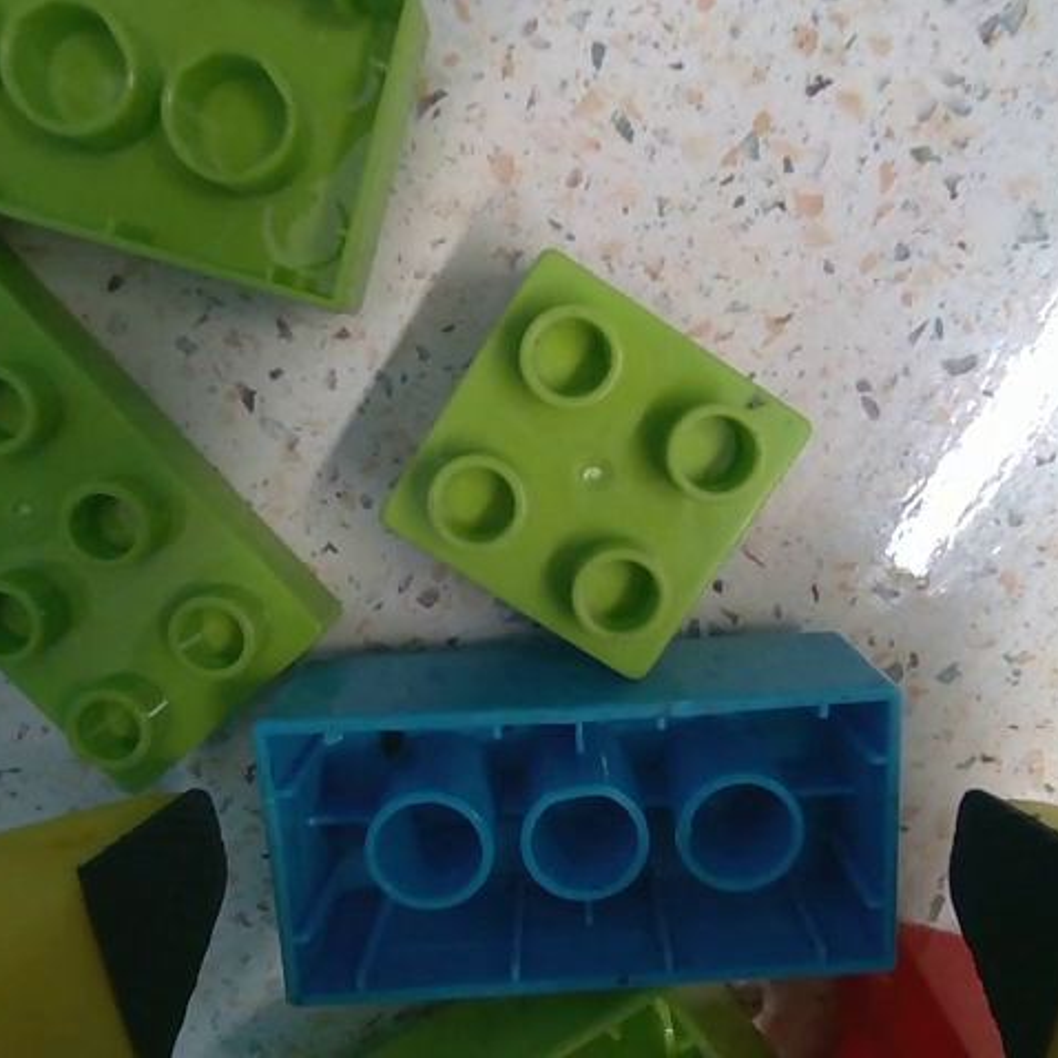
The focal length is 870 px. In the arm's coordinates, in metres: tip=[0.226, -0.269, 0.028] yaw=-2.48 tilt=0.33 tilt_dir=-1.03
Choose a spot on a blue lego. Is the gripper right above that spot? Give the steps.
Blue lego: at (572, 824)
Spot straight below the gripper: (587, 842)
Offset right in the image ≈ -0.002 m
Offset up in the image ≈ 0.001 m
Image right, in the arm's axes = (cos(yaw), sin(yaw)) = (cos(-2.48), sin(-2.48)) = (-0.789, -0.614)
Image up, in the arm's axes = (-sin(yaw), cos(yaw)) = (0.614, -0.789)
Move = offset right × image right + offset up × image up = -0.002 × (-0.789, -0.614) + 0.001 × (0.614, -0.789) = (0.002, 0.000) m
Goal = tip + move = (0.226, -0.269) + (0.002, 0.000) = (0.228, -0.269) m
Length of the move = √(0.002² + 0.000²) = 0.002 m
Lined up (within 0.02 m)? 0.002 < 0.02, so yes
